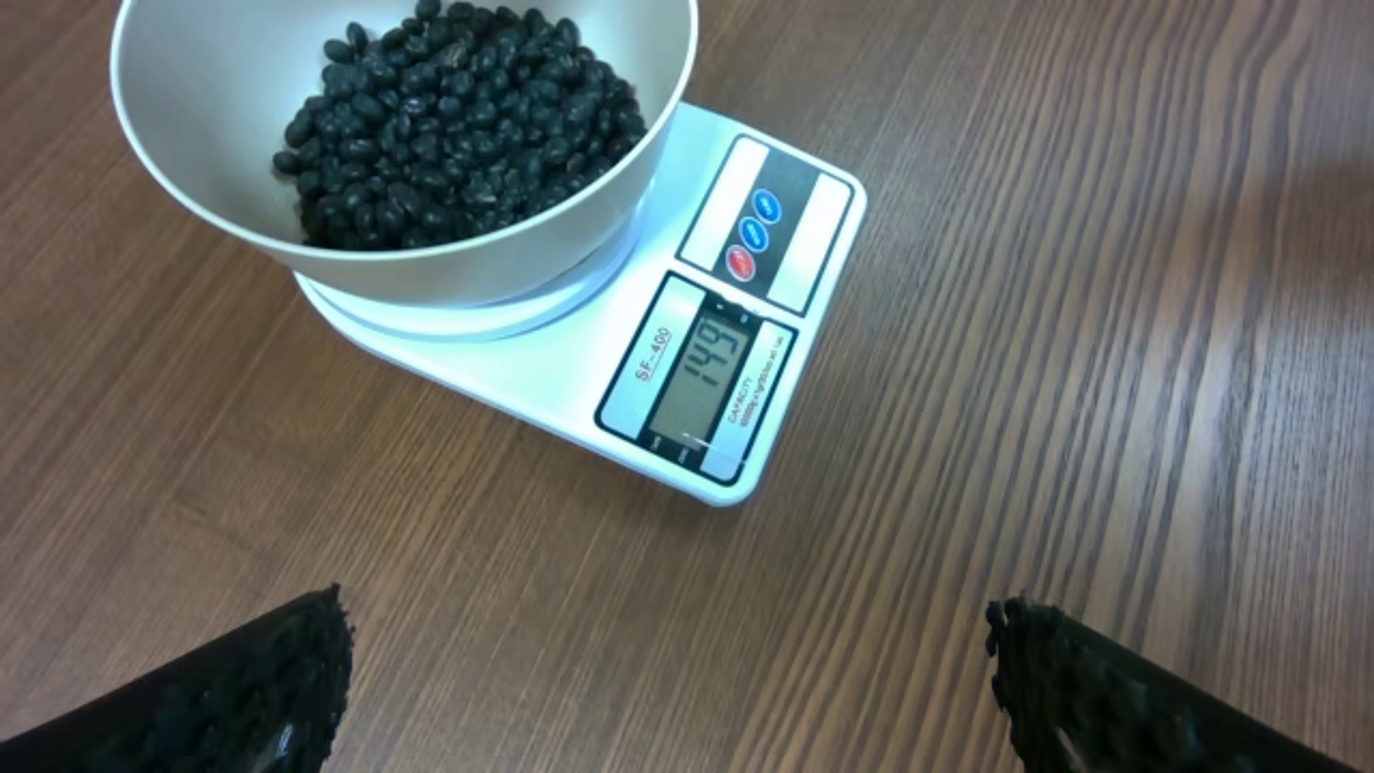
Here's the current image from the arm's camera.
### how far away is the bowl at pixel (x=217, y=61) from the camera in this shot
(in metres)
0.229 m

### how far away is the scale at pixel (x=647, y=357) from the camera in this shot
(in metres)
0.257 m

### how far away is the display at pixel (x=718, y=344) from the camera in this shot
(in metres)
0.263 m

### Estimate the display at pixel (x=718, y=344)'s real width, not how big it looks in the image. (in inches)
0.8 in

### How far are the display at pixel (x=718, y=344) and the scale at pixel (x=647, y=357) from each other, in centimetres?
2.7 cm

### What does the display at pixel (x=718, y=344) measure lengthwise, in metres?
0.051 m

